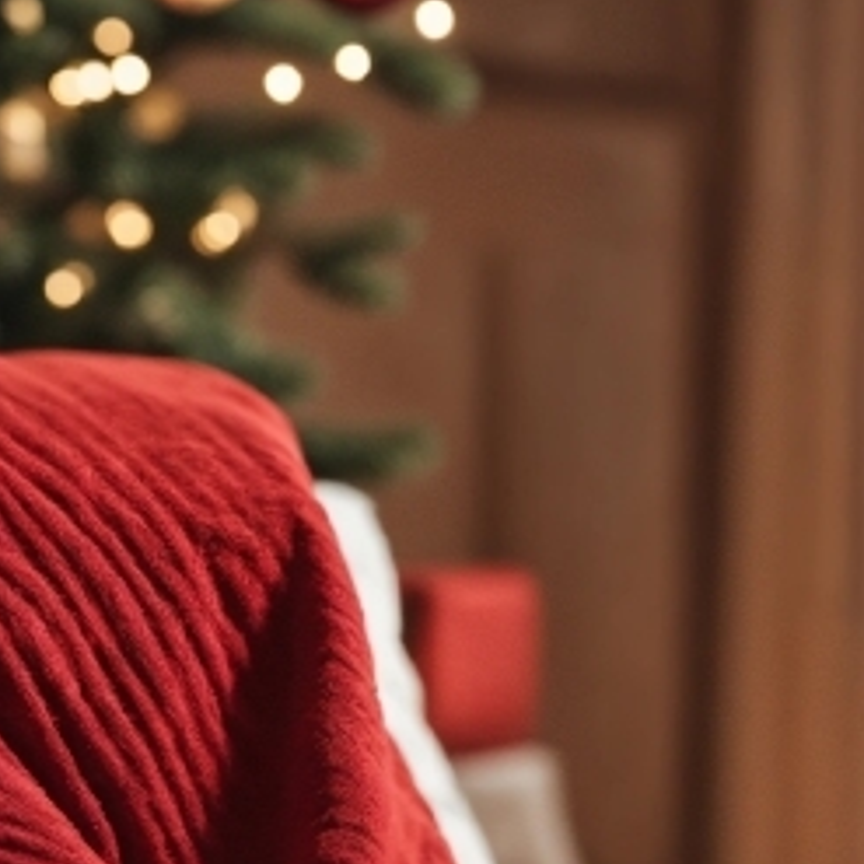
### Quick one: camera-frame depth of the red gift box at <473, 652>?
approx. 2.29 m

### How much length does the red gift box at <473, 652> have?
approx. 0.10 m

